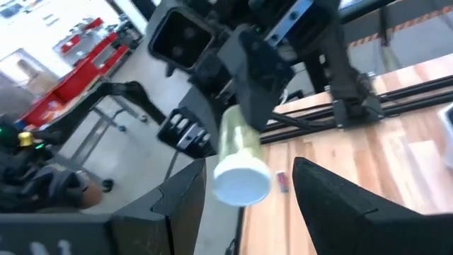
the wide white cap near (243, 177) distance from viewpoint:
0.107 m.
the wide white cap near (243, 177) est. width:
0.027 m.
